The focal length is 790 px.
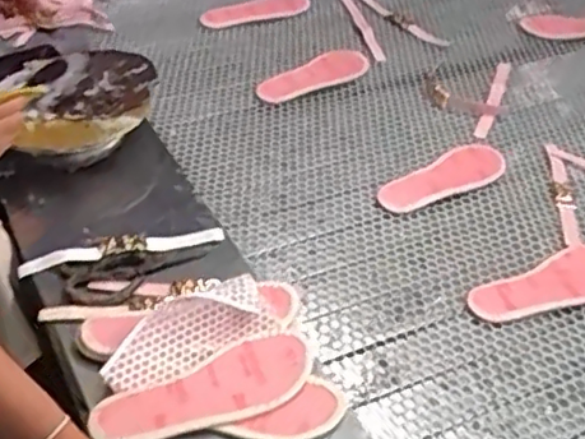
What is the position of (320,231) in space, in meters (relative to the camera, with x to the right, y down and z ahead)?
(0.037, 0.017, 1.066)

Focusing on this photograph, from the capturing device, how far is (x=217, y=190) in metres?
1.102

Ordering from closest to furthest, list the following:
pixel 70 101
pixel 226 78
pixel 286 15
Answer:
pixel 70 101, pixel 226 78, pixel 286 15

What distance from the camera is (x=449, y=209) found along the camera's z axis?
1.108 m

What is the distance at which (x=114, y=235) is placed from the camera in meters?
0.976

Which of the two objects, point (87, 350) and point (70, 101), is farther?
point (70, 101)

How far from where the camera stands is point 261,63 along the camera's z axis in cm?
136.8

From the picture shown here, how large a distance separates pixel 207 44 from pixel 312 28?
0.215m

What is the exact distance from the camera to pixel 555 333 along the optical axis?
96.8 centimetres

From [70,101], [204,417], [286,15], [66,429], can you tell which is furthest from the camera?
[286,15]

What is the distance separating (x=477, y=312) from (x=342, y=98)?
0.480 metres

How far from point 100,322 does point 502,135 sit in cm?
71.9

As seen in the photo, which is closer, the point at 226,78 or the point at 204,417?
the point at 204,417

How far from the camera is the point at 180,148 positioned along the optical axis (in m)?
1.207

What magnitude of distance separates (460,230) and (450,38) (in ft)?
1.613

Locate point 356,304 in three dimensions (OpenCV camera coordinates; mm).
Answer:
(78, 105, 974)

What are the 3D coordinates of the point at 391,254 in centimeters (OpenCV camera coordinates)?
(12.9, 4.6, 103.9)

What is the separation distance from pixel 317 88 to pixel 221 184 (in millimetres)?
308

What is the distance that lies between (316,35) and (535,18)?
39.7 cm

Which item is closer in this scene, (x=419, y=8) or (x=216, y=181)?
(x=216, y=181)

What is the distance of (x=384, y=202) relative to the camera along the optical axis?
43.34 inches

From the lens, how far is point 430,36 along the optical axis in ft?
4.701

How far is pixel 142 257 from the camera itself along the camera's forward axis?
0.944 m
